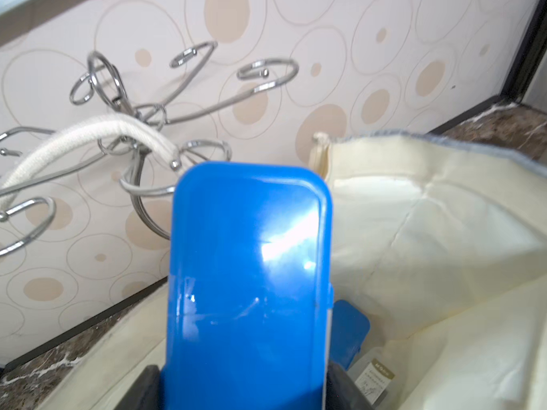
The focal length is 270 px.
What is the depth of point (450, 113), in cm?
57.8
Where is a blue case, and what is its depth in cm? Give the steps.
Location: (250, 289)
Edges: (168, 313), (326, 323)
Span in the image = √((326 - 168)² + (323 - 313)²) = 158 px
Real span ≈ 4.5 cm
Depth = focal length × real span / span in the image = 270 × 4.5 / 158 = 7.7 cm
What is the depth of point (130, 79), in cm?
33.0
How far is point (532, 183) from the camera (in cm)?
12.1
